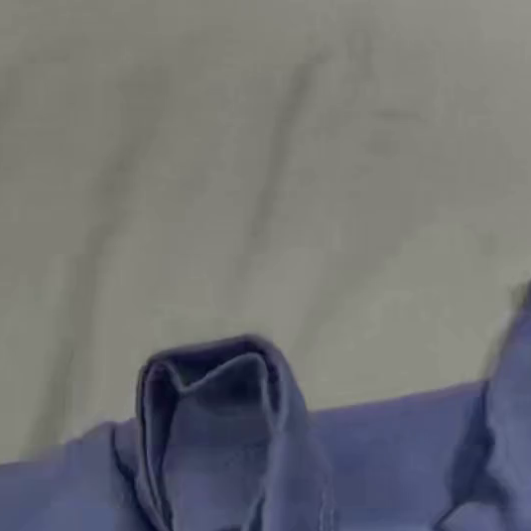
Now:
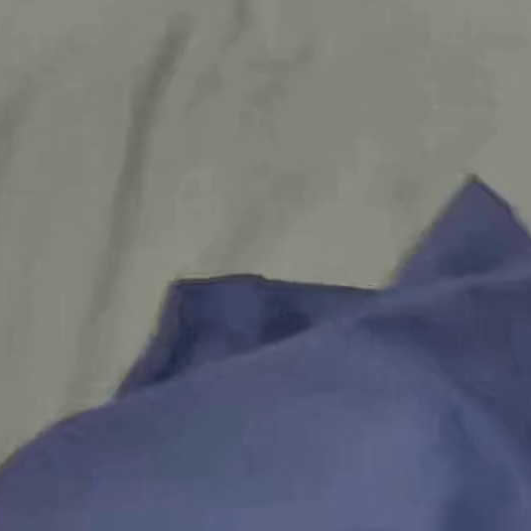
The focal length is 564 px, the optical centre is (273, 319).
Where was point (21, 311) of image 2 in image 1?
[153, 269]
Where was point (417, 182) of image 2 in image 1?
[484, 250]
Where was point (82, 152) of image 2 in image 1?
[216, 142]
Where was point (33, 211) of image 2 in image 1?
[167, 182]
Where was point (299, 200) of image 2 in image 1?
[396, 240]
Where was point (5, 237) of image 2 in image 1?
[139, 197]
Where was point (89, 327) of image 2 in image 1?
[217, 299]
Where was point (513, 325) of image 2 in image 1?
out of view
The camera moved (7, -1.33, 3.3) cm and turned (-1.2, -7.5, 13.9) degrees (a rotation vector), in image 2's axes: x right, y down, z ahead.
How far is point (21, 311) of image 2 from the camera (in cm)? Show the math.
In image 1: (153, 269)
Lens distortion: too large to triangulate
Depth by eye ≈ 19.6 cm
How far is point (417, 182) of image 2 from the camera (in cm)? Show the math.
In image 1: (484, 250)
Lens distortion: too large to triangulate
Depth by eye ≈ 22.4 cm
